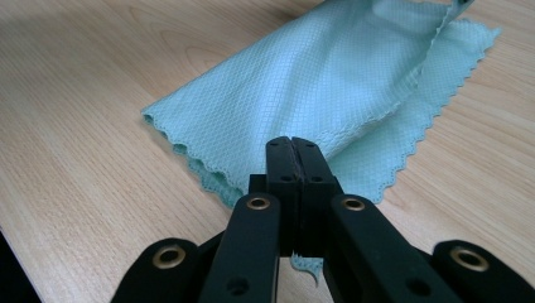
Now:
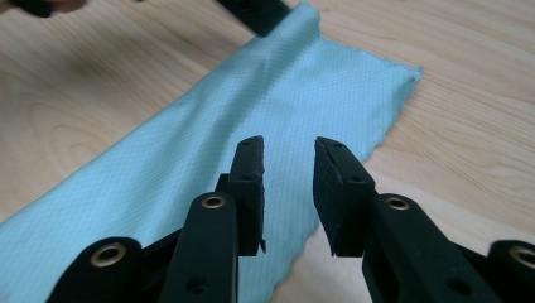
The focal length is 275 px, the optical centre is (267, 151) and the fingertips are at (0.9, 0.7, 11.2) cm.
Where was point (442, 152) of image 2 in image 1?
[523, 89]
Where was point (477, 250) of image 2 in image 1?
out of view
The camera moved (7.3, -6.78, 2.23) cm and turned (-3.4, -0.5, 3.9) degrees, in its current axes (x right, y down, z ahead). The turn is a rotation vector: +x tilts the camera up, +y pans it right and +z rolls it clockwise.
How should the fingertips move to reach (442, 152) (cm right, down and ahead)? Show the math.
Same point in image 1: (523, 89)
Lens distortion: small
Corrected for the turn = (523, 89) rotated by (3.4, 0.5, -3.9) degrees = (527, 53)
Disparity in y = 53 - 152 = -99 px
Pixels from centre = 53 - 151 = -98 px
Depth = (focal length · move down - pixels from centre · move ahead) / disparity = (275 · (-6.78) - (-98) · 2.23) / (-99) = (-1864.5 - (-218.54)) / (-99) = -1645.96 / (-99) = 16.6 cm
Right of the camera = (x - centre x) · depth / focal length = (442 - 267) · 16.6 / 275 = 10.6 cm
Down from the camera = (y - centre y) · depth / focal length = (152 - 151) · 16.6 / 275 = 0.1 cm
From the fingertips = (right, down, depth) - fingertips = (10.6, 0.1, 16.6) - (0.9, 0.7, 11.2) = (9.7, -0.6, 5.4) cm
Would closing now pinch that exact spot? no
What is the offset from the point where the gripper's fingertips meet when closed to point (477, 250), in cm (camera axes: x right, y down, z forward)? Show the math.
Same point in image 1: out of view, so can't triangulate
Depth ≈ 13.5 cm
Right of the camera = (x - centre x) · depth / focal length = (477 - 267) · 13.5 / 275 = 10.3 cm
Down from the camera = (y - centre y) · depth / focal length = (250 - 151) · 13.5 / 275 = 4.9 cm
From the fingertips = (right, down, depth) - fingertips = (10.3, 4.9, 13.5) - (0.9, 0.7, 11.2) = (9.4, 4.2, 2.3) cm
Would closing now pinch that exact spot? no
